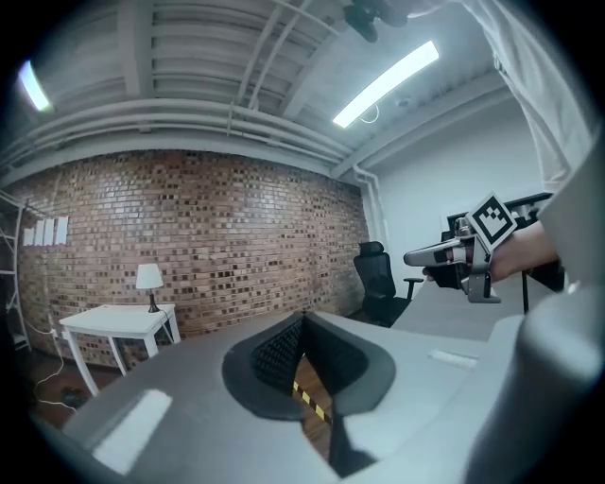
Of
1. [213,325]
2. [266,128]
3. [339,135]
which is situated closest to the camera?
[213,325]

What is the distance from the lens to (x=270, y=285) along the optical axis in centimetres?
151.3

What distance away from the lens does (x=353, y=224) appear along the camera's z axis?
2.428 metres

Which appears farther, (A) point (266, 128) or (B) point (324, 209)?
(B) point (324, 209)

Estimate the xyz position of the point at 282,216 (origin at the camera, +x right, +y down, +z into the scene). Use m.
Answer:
(-0.237, -0.313, 1.717)

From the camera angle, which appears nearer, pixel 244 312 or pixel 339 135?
pixel 244 312

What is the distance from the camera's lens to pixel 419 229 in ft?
5.898

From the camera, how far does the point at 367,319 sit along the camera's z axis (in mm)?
1920

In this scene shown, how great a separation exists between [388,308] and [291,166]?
2140mm

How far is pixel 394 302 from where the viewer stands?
1.340m

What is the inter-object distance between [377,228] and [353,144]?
5.201ft

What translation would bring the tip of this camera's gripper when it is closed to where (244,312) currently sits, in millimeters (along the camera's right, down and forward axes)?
(-592, 673, 1204)

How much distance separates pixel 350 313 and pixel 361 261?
1.048m

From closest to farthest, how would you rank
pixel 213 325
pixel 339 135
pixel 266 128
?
pixel 213 325 → pixel 266 128 → pixel 339 135

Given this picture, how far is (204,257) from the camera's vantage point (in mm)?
1209

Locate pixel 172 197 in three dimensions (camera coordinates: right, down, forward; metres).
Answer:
(-1.278, -0.442, 1.095)

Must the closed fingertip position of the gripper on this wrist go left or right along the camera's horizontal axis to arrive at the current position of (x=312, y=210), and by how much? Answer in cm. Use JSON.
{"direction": "right", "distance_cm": 14.5}

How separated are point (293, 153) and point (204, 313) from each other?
2339mm

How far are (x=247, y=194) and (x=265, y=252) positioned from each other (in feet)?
2.293

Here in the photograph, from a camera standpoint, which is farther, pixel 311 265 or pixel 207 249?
pixel 311 265

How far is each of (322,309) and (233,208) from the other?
1.684 metres

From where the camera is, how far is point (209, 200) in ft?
4.247

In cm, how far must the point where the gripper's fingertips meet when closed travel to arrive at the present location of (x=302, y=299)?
171.2

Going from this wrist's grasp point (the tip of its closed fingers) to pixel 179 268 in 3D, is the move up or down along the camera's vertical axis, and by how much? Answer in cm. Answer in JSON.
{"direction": "down", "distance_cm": 20.0}

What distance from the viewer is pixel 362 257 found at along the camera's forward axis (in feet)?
5.258

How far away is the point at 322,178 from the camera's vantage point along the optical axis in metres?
2.214

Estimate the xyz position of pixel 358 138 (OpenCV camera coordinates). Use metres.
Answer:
(1.001, -1.809, 2.083)
